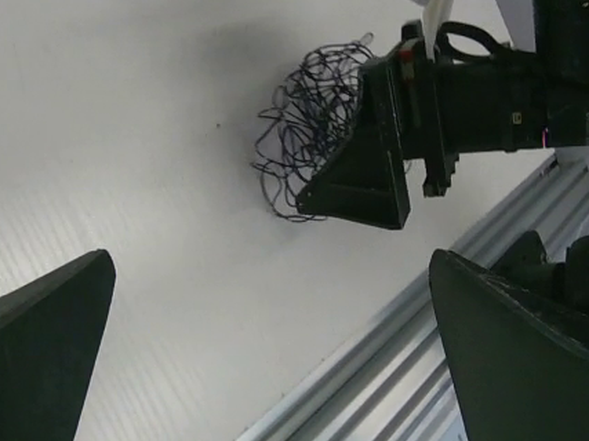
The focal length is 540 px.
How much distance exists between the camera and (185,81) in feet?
1.220

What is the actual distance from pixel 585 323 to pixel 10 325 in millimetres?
99

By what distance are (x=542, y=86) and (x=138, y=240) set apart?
25.0 cm

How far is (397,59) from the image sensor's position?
0.294 metres

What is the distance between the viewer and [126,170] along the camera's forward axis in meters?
0.336

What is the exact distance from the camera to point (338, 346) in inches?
16.83

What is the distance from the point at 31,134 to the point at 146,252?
99mm

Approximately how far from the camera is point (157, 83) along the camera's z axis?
0.359 m

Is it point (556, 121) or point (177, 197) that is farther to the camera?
point (177, 197)

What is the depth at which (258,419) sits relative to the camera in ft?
1.227

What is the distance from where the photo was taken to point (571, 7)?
235 millimetres

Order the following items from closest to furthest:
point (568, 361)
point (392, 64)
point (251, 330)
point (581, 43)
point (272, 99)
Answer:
point (568, 361)
point (581, 43)
point (392, 64)
point (251, 330)
point (272, 99)

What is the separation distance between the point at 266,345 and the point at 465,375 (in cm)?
27.3

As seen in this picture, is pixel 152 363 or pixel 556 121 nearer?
pixel 556 121

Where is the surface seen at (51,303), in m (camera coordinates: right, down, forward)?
(-0.050, 0.017, 0.108)

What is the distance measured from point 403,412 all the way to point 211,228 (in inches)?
9.21

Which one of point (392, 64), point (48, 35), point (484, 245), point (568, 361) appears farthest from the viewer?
point (484, 245)

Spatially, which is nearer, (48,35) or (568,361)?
(568,361)

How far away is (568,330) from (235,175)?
314 mm

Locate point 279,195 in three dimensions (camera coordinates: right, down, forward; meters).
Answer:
(-0.015, -0.020, 0.410)

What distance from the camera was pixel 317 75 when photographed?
45.4cm

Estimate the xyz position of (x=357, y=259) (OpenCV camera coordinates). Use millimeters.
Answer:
(50, 32, 453)

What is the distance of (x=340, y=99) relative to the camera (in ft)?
1.523
